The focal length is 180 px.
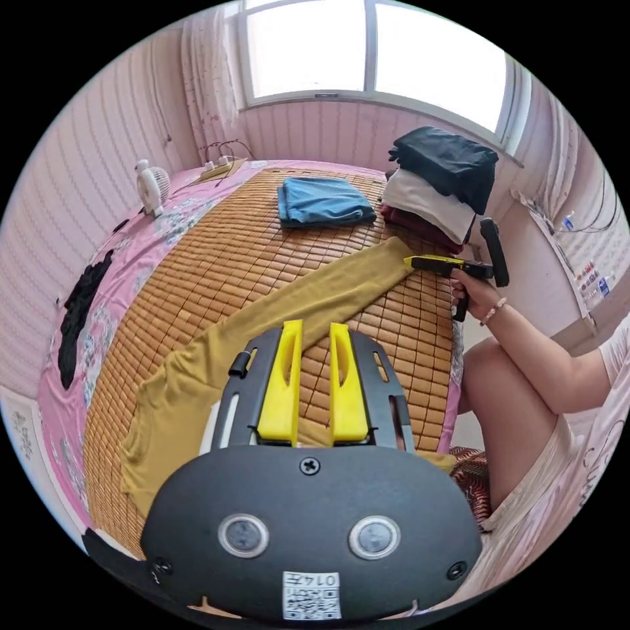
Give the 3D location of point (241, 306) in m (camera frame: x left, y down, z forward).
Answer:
(0.187, -0.033, 0.429)

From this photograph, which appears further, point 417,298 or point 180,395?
point 417,298

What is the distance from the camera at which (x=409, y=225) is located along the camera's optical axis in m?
0.477

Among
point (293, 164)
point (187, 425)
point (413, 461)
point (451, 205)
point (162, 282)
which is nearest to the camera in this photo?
point (413, 461)

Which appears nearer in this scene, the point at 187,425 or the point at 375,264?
the point at 187,425

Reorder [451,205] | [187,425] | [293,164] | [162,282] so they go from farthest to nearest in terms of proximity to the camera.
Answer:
1. [293,164]
2. [162,282]
3. [451,205]
4. [187,425]

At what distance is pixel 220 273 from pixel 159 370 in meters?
0.308

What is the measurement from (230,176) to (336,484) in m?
1.368

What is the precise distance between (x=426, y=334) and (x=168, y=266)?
830 millimetres

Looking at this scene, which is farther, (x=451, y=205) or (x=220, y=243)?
(x=220, y=243)

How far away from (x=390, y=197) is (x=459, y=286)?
29.4 centimetres

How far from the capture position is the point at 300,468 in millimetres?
45

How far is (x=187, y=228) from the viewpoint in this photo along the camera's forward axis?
61.8cm

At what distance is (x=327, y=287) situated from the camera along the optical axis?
16.70 inches

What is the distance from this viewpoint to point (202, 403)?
310mm

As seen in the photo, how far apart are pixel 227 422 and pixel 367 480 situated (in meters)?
0.055

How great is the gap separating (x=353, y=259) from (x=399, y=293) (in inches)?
5.81

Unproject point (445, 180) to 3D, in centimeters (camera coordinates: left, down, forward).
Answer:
(-33.3, -36.2, 32.3)

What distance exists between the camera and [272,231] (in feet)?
1.820

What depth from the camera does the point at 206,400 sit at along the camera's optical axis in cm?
31.1

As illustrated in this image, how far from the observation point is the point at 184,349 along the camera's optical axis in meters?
0.372

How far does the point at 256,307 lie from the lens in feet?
1.360

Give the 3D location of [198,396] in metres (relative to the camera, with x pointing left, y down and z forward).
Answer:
(0.247, 0.157, 0.317)
